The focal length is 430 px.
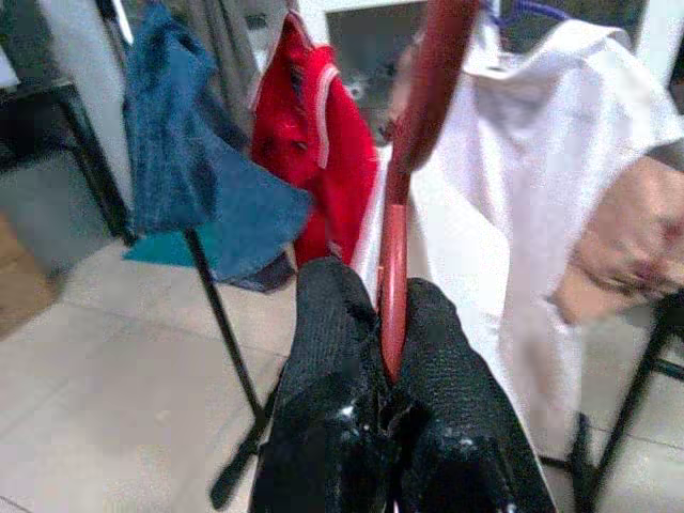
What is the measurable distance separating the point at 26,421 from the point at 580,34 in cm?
132.2

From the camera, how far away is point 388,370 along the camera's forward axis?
0.218 ft

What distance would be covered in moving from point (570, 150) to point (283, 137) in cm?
32.0

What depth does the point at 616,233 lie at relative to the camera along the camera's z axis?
12.55 inches

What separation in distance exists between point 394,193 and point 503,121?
1.155ft

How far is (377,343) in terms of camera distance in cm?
6.9

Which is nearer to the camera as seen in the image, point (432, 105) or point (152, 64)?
point (432, 105)

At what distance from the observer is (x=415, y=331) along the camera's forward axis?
0.072 metres

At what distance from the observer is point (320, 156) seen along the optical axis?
44.8cm

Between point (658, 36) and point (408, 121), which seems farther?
point (658, 36)

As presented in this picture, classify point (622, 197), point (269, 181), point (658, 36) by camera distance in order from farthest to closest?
point (658, 36)
point (269, 181)
point (622, 197)

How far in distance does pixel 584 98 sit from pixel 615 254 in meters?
0.119

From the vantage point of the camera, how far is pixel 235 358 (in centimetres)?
88.3

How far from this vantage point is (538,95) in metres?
0.350

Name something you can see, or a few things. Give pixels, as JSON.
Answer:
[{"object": "red hanger", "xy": [402, 213]}]

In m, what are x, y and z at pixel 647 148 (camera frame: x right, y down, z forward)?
(0.211, -0.072, 0.298)

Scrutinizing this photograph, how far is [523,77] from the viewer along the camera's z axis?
0.351 m

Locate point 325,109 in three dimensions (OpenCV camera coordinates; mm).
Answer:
(-17, -138, 416)
